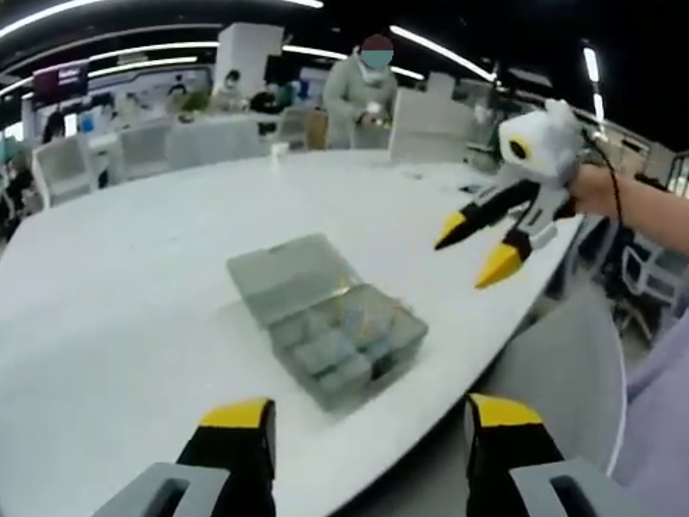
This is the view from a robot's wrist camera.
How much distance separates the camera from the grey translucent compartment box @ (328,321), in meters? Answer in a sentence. It's roughly 0.355 m from the lens.
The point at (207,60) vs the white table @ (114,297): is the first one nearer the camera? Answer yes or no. no
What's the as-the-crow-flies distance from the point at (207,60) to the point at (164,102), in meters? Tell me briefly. About 1.196 m.
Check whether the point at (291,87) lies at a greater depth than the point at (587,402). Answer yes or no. yes
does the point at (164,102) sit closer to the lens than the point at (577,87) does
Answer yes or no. no
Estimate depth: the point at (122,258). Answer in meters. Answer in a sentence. I'd estimate 0.490 m.
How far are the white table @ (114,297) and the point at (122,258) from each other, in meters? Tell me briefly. Somewhere around 0.134 m.
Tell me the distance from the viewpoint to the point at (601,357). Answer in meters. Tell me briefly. Somewhere near 0.192 m.
